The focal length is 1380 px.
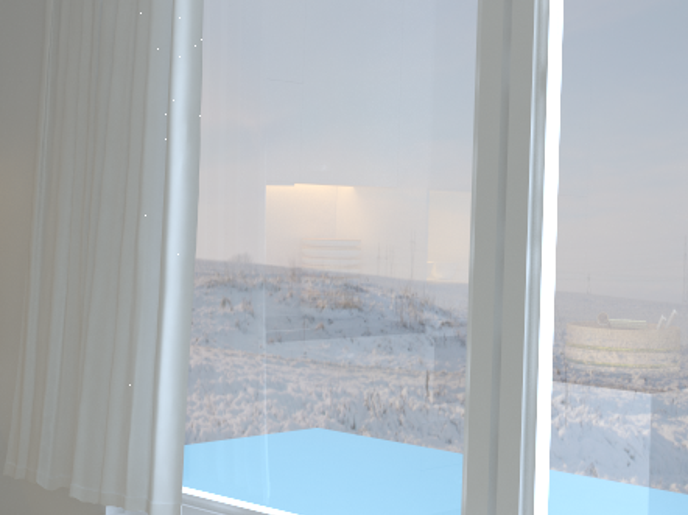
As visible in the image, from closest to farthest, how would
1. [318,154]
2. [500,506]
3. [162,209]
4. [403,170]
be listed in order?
[500,506]
[403,170]
[318,154]
[162,209]

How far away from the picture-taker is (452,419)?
3.24 meters

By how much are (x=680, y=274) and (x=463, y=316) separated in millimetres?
598

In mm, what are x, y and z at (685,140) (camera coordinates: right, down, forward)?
(703, -240, 2786)

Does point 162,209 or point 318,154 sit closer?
point 318,154

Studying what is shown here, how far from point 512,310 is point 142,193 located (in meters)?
1.19

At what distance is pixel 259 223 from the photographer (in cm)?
373

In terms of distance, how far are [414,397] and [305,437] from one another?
400 millimetres

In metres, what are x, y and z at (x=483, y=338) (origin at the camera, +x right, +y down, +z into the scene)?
(0.32, 0.18, 3.13)

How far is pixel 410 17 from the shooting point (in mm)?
3334

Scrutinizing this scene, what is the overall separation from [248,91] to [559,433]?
1.34 meters

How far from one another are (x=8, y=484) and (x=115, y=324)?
860mm

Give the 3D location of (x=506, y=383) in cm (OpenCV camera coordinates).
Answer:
(36, 28, 308)

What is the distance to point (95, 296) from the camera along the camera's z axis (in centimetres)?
388

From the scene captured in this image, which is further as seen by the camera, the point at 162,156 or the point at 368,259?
the point at 162,156

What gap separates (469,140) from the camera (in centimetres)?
320

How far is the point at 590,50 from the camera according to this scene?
2953mm

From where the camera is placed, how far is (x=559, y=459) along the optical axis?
9.91ft

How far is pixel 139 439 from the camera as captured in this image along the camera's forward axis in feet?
12.4

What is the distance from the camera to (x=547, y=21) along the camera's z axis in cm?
302

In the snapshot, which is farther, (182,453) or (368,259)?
(182,453)

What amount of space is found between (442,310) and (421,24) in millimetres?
694

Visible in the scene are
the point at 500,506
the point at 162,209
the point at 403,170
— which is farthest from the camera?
the point at 162,209
